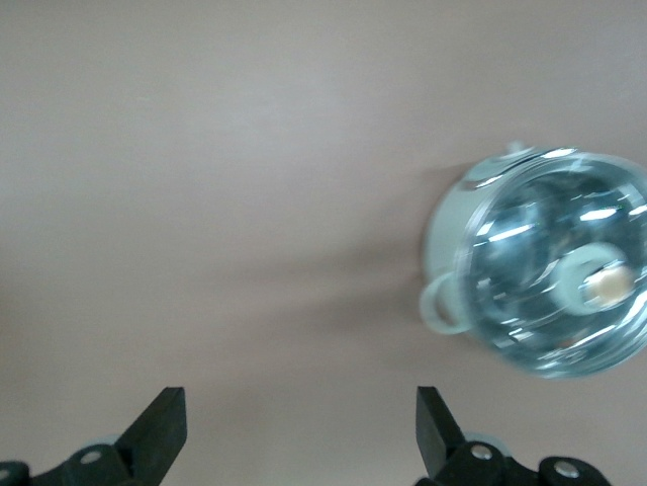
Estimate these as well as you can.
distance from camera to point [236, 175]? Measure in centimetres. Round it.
I'd estimate 51 cm.
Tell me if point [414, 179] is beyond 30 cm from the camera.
Yes.
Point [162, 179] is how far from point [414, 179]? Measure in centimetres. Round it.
Around 33 cm.
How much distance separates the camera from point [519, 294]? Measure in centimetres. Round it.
48 cm.
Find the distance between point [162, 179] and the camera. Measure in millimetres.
Close to 504 mm.
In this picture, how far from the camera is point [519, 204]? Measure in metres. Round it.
It's 0.46 m away.
